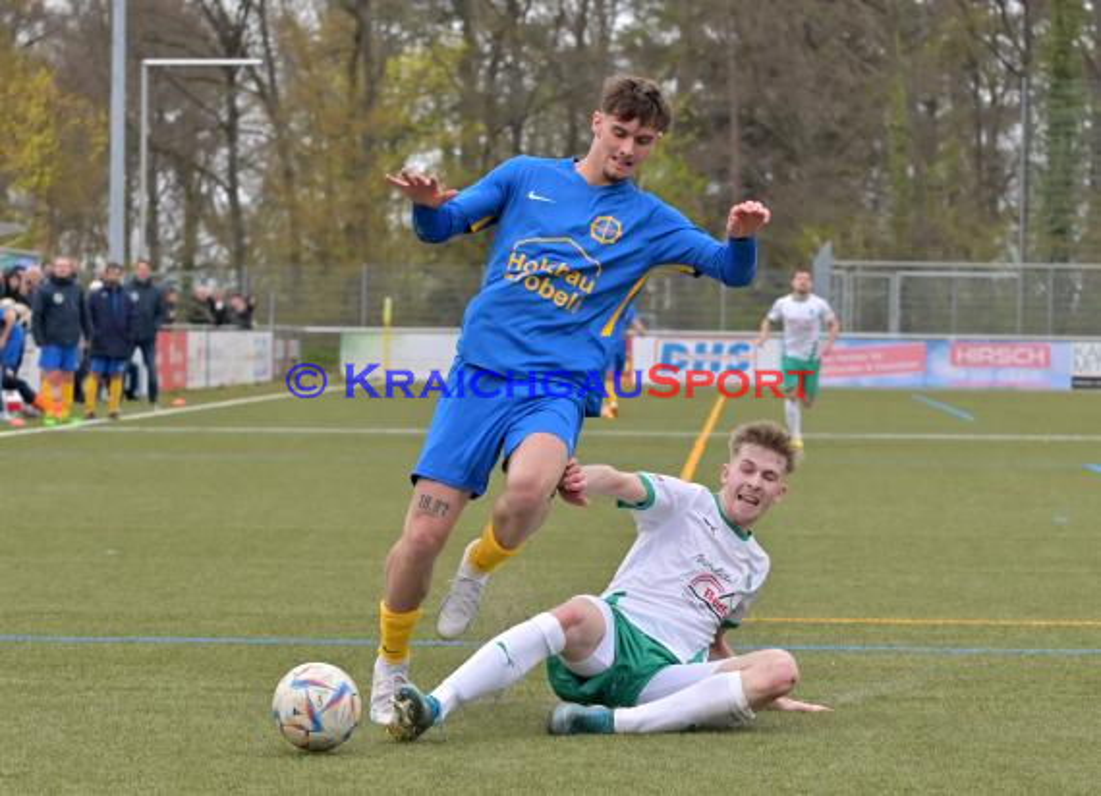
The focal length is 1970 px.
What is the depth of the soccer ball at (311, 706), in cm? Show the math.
Opposite edges: (316, 661), (316, 752)
True size ≈ 26.6 cm
Apparent size = 752 − 661 = 91 px
Depth = focal length × true size / apparent size = 1970 × 26.6 / 91 = 575.8 cm
